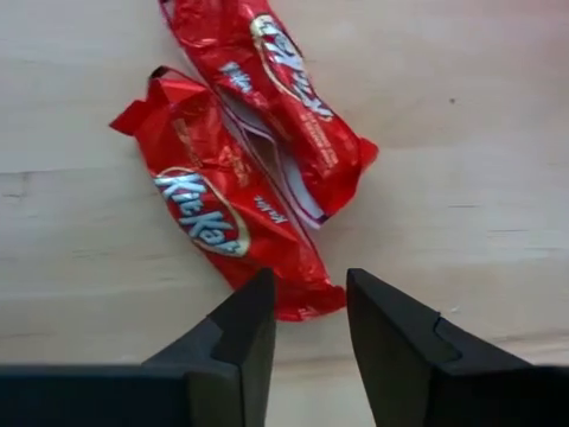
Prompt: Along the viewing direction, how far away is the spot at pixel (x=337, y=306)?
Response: 123 millimetres.

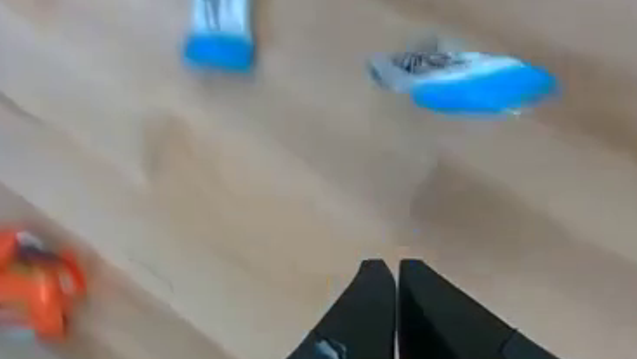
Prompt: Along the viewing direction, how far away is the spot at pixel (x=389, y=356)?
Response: 68 millimetres.

